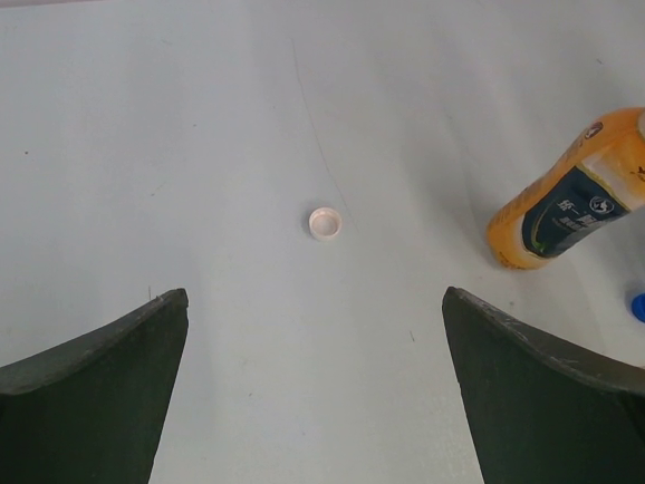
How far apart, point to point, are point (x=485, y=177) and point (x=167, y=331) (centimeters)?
41.8 cm.

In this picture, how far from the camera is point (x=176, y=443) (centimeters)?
35.2 cm.

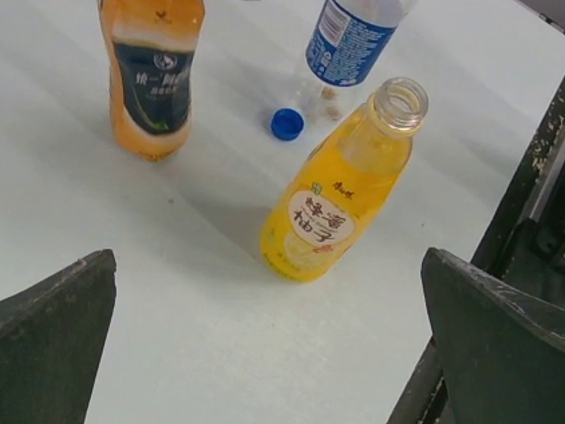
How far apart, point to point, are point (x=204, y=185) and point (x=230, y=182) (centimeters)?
2.4 cm.

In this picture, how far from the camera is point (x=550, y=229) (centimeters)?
52.3 cm.

